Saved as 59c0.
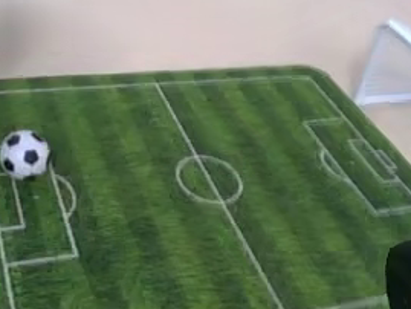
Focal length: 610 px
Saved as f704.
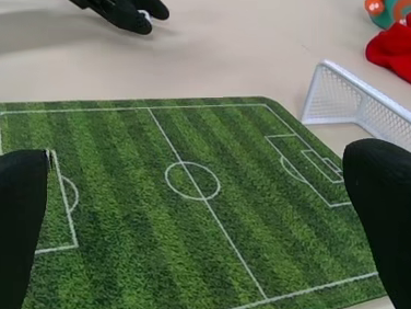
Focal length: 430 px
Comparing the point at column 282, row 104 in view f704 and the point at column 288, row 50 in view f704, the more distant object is the point at column 288, row 50 in view f704.
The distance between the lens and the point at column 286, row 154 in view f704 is 30.7 cm.
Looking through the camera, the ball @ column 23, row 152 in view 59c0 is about 26.8 cm away.
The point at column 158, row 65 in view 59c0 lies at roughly 38.3 cm from the camera.
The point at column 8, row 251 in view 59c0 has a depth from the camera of 24.0 cm.
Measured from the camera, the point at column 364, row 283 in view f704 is 21.7 cm away.
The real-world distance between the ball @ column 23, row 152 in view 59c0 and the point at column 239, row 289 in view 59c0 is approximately 11.3 cm.
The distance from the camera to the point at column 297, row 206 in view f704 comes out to 25.9 cm.
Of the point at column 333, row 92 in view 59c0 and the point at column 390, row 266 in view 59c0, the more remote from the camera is the point at column 333, row 92 in view 59c0.
